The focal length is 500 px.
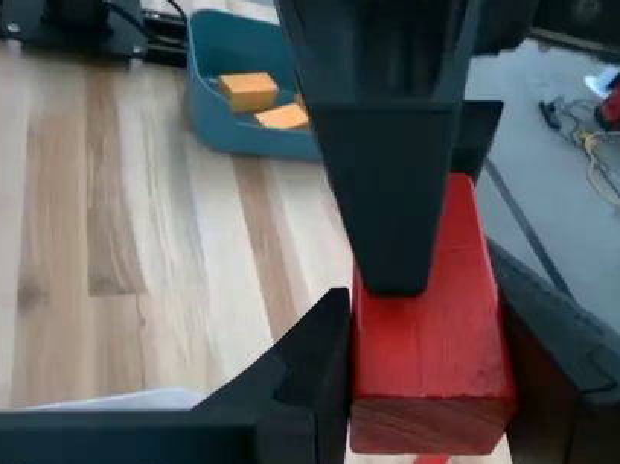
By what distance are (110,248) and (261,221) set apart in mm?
137

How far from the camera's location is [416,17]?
3.82 inches

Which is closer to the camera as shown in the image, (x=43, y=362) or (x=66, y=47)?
(x=43, y=362)

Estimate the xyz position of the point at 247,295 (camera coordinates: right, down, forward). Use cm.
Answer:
(-5.2, 5.5, 43.1)

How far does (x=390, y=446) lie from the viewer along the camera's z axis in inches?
3.96

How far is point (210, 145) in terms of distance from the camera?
50.6cm

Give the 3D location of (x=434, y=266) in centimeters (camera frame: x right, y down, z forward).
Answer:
(2.6, 0.7, 10.1)

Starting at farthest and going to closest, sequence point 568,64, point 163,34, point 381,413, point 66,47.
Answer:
point 568,64, point 163,34, point 66,47, point 381,413

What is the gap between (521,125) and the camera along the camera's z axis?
2.69 m

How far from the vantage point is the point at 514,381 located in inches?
3.17

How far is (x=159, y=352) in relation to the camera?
0.38m

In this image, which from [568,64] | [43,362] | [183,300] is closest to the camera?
[43,362]

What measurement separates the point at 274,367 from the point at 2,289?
1.182ft

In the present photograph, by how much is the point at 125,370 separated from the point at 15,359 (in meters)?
0.07

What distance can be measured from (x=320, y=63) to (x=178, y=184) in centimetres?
39.5

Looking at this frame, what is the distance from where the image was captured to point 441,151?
0.10 meters

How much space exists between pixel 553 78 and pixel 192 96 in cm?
340.2

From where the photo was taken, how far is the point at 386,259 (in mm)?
96

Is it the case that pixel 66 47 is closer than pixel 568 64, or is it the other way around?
pixel 66 47

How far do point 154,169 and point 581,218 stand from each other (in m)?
2.38

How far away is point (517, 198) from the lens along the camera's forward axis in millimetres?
2223

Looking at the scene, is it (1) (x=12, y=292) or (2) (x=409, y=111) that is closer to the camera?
(2) (x=409, y=111)

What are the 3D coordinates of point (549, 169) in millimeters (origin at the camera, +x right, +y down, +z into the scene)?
(1273, -333, 2500)
